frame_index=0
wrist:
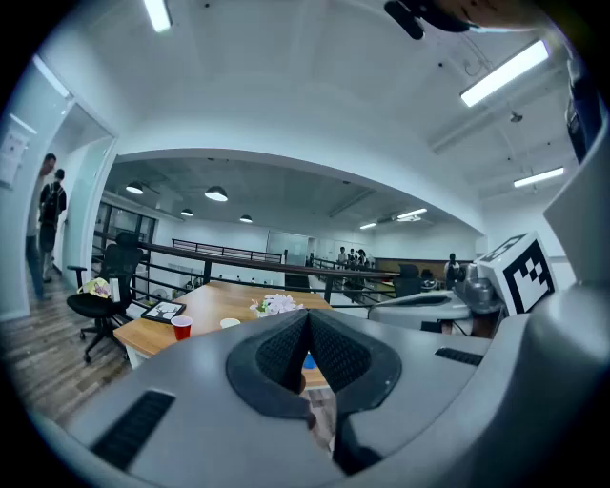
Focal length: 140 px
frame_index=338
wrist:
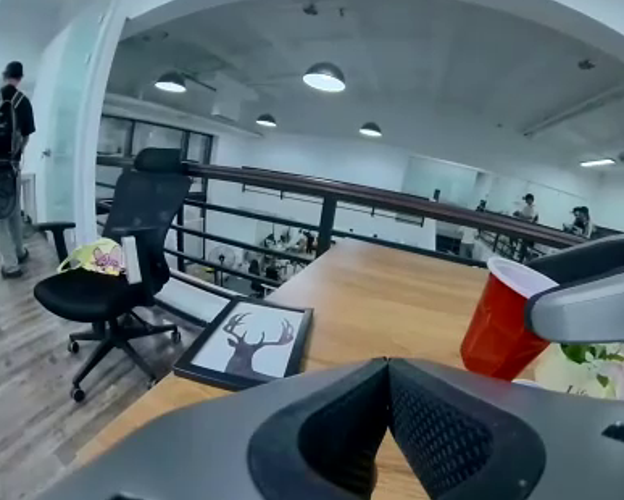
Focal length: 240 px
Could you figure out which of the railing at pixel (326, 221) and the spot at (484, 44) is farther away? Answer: The spot at (484, 44).
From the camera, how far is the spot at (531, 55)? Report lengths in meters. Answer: 1.95 m.
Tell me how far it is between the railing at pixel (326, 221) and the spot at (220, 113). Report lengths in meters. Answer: 4.82 m.
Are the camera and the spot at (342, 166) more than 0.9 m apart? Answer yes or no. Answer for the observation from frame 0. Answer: Yes.
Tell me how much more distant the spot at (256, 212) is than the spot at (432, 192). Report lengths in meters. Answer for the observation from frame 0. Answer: 3.94 m.
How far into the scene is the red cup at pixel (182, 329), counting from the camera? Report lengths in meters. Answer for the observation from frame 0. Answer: 0.35 m.
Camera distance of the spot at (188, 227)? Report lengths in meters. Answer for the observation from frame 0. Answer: 5.49 m.
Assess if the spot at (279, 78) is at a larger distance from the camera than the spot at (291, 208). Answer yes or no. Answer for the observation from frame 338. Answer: No.
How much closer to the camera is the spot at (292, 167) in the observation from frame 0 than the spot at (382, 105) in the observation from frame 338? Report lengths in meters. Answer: 3.27 m.
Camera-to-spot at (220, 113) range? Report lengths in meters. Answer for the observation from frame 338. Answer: 4.70 m.
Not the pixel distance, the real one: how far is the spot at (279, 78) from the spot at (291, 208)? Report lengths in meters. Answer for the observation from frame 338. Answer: 3.34 m.
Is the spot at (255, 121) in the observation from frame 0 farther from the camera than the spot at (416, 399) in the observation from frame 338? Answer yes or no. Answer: Yes.
